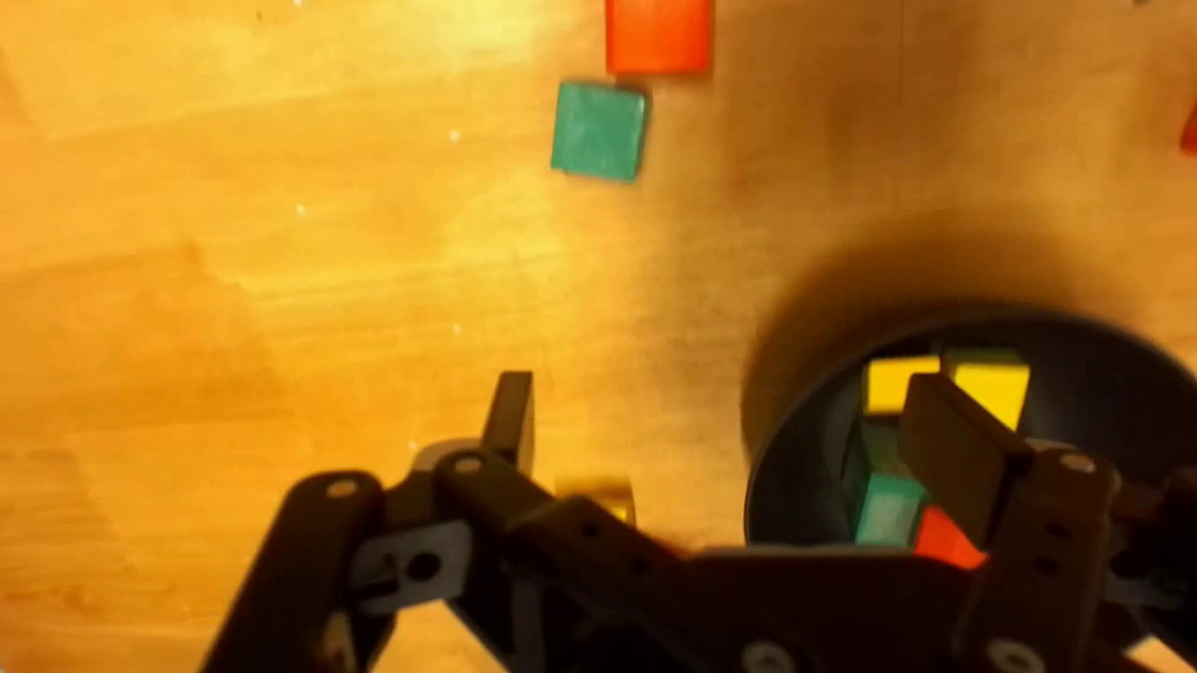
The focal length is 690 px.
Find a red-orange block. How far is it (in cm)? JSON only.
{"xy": [658, 36], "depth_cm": 24.3}
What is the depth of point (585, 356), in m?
0.327
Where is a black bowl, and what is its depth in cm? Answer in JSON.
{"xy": [1112, 374], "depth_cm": 26.5}
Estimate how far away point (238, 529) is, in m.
0.401
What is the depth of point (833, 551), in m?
0.097
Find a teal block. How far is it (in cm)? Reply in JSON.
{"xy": [887, 514], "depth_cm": 28.7}
